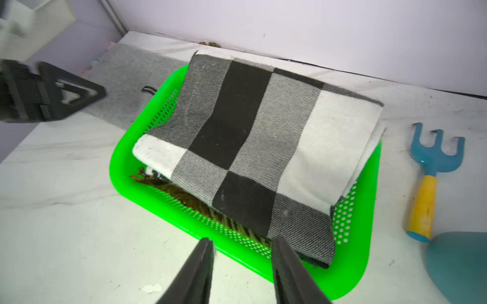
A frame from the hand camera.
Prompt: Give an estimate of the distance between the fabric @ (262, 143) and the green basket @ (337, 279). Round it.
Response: Approx. 18 cm.

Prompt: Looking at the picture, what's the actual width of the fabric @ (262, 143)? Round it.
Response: Approx. 30 cm.

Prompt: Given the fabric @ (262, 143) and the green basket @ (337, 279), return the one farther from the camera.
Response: The fabric.

